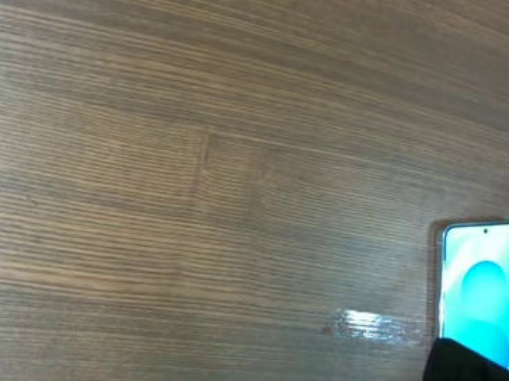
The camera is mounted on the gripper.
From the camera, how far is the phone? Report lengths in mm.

308

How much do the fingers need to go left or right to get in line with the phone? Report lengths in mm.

right: 184

